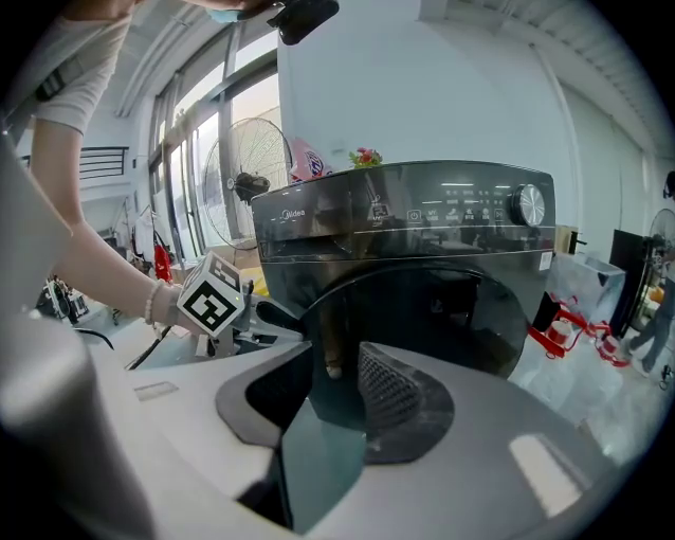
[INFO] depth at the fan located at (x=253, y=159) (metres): 0.961
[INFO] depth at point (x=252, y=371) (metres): 0.066
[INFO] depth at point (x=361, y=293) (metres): 0.256
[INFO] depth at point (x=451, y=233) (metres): 0.194
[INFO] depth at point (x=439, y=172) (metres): 0.175
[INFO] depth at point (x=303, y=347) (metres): 0.092
